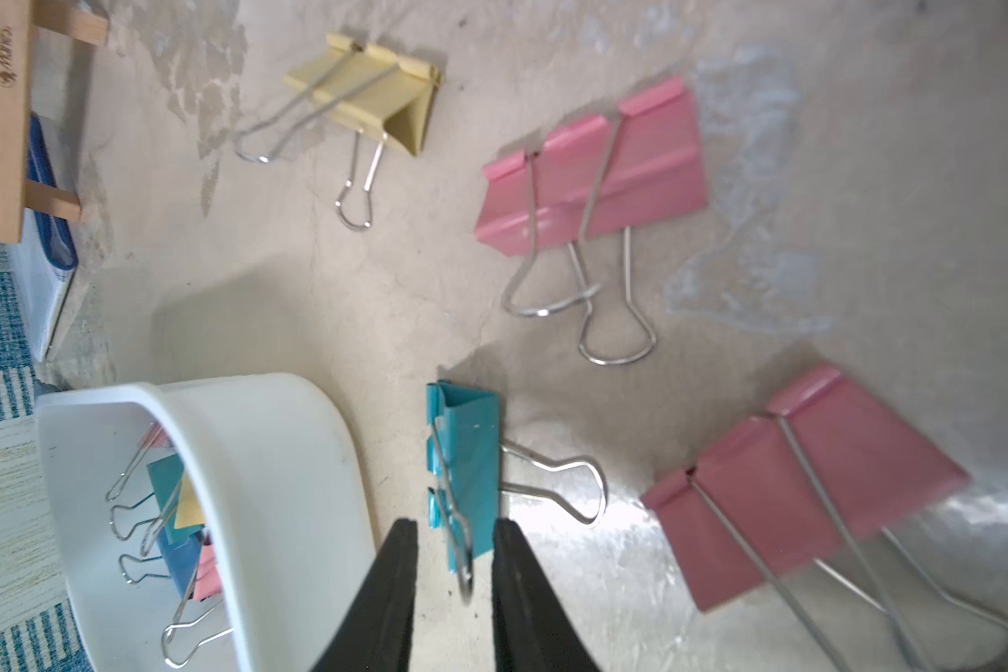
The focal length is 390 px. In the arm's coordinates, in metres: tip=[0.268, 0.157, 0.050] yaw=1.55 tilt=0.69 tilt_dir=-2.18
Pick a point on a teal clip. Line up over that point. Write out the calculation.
Teal clip: pixel (467, 462)
Where the gripper would land: (522, 479)
Gap right in the picture ~ -0.010 m
Gap up in the picture ~ 0.010 m
Picture right, in the arm's axes = (cos(yaw), sin(yaw)) = (cos(1.55), sin(1.55)) = (0.021, 1.000)
Picture up, in the arm's axes = (-sin(yaw), cos(yaw)) = (-1.000, 0.021)
Move = gap right * picture right + gap up * picture up = -0.010 * (0.021, 1.000) + 0.010 * (-1.000, 0.021) = (-0.010, -0.010) m
Target = tip + move = (0.268, 0.157) + (-0.010, -0.010) = (0.258, 0.147) m
Length of the move = sqrt((-0.010)**2 + (-0.010)**2) = 0.014 m
Lined up to begin with (within 0.02 m)? 0.014 < 0.02, so yes
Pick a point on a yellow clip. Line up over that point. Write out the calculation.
Yellow clip: pixel (370, 93)
Where the gripper would land: (522, 479)
Gap right in the picture ~ -0.044 m
Gap up in the picture ~ 0.115 m
Picture right, in the arm's axes = (cos(yaw), sin(yaw)) = (cos(1.55), sin(1.55)) = (0.021, 1.000)
Picture up, in the arm's axes = (-sin(yaw), cos(yaw)) = (-1.000, 0.021)
Move = gap right * picture right + gap up * picture up = -0.044 * (0.021, 1.000) + 0.115 * (-1.000, 0.021) = (-0.116, -0.042) m
Target = tip + move = (0.268, 0.157) + (-0.116, -0.042) = (0.152, 0.115) m
Length of the move = sqrt((-0.116)**2 + (-0.042)**2) = 0.123 m
Lined up to begin with (within 0.02 m)? 0.123 >= 0.02, so no
